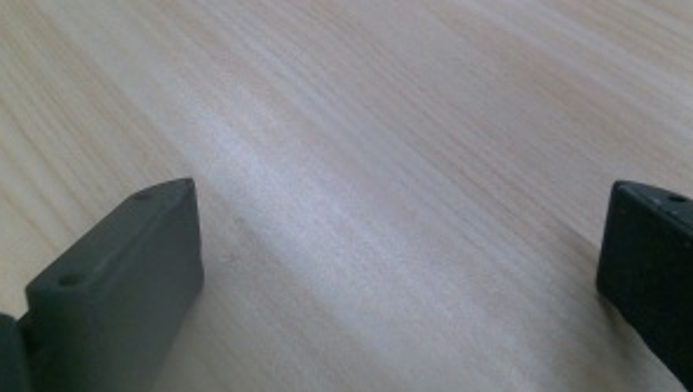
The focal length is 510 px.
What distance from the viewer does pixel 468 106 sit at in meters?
0.12

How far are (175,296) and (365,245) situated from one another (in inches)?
1.65

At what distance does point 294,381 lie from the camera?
0.10 m

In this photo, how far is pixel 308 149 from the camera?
11.8 cm

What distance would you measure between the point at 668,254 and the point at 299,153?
7.5 centimetres

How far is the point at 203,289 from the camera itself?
0.346 ft

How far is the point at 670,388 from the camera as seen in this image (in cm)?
9.4

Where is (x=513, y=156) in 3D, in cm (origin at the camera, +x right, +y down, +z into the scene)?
(3.8, -0.9, 11.7)

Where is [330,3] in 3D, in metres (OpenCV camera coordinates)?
(-0.005, -0.053, 0.139)

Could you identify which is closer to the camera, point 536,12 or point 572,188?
point 572,188

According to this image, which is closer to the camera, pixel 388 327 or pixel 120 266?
pixel 120 266

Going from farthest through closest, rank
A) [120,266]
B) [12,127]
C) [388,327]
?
[12,127], [388,327], [120,266]

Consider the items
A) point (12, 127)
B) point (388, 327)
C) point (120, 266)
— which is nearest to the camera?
point (120, 266)

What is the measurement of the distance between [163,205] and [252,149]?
0.149 ft

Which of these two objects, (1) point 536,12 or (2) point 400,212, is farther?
(1) point 536,12

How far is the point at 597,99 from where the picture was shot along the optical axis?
0.12 metres

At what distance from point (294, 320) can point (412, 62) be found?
0.231 ft

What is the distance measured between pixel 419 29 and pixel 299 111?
41mm

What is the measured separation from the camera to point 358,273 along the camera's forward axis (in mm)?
105

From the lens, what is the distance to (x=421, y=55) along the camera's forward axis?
0.427 ft

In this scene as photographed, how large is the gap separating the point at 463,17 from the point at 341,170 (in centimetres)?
5.7

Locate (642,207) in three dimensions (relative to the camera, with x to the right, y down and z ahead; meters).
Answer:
(0.046, 0.002, 0.078)

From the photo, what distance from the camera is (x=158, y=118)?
123 mm
